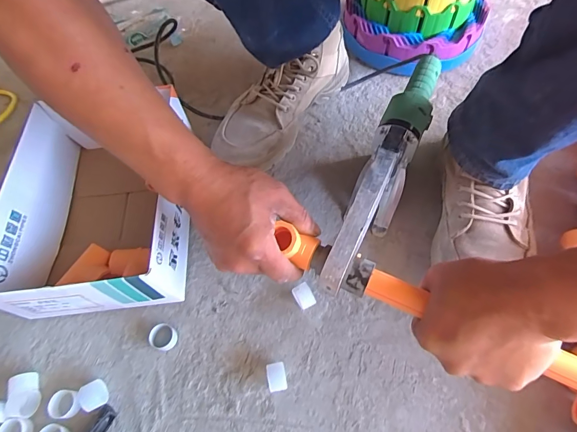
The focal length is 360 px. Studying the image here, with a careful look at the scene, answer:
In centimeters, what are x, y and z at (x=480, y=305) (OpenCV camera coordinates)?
(14.6, 6.8, 27.3)

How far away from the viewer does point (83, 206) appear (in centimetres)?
51.9

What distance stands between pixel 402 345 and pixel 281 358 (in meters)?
0.137

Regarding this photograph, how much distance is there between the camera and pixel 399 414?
0.371 meters

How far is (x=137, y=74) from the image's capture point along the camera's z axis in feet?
0.967

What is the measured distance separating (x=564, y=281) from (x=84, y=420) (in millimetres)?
464

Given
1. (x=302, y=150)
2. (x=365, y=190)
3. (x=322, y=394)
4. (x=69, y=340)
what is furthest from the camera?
(x=302, y=150)

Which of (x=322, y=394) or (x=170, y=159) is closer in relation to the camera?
(x=170, y=159)

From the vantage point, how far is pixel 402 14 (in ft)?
1.831

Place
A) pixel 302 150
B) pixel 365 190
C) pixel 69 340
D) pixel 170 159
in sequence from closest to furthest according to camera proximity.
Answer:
pixel 170 159
pixel 365 190
pixel 69 340
pixel 302 150

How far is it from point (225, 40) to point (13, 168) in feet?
1.441

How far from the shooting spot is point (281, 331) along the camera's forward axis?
16.52 inches

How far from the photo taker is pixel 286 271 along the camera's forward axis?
32.5 centimetres

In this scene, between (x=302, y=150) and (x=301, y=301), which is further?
(x=302, y=150)

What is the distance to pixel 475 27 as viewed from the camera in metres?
0.577

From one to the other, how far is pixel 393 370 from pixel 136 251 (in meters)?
0.331

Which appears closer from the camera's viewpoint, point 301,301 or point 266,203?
point 266,203

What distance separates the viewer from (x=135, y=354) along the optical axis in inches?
16.32

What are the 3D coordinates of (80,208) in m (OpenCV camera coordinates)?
(-0.299, -0.011, 0.516)

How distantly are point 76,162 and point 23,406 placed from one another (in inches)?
13.06

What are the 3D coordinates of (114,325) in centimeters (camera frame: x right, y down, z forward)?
(-21.0, 13.3, 43.3)

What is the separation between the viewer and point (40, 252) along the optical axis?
0.449 metres

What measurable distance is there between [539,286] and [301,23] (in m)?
0.347
